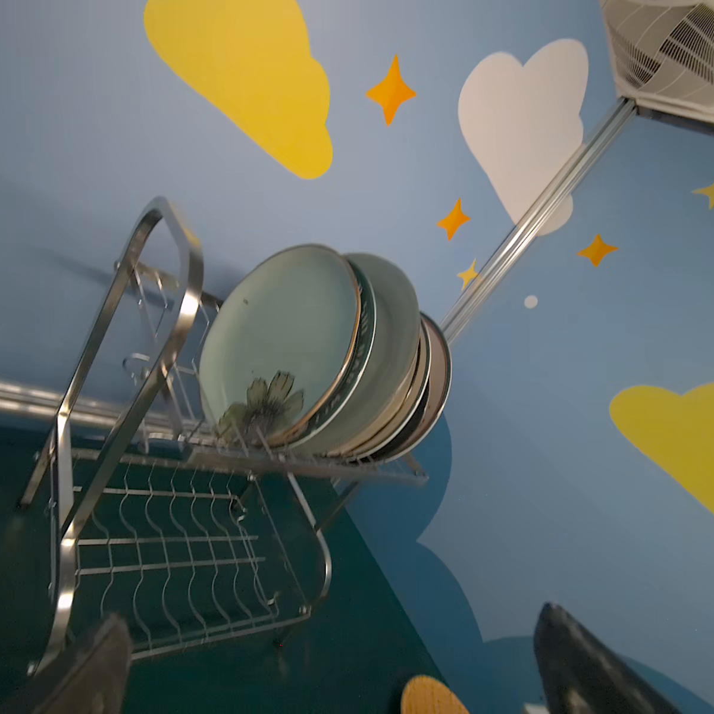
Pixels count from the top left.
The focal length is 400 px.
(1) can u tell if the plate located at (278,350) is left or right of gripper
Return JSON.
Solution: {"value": "left"}
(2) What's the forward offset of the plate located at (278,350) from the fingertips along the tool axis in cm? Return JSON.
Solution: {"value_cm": 32.4}
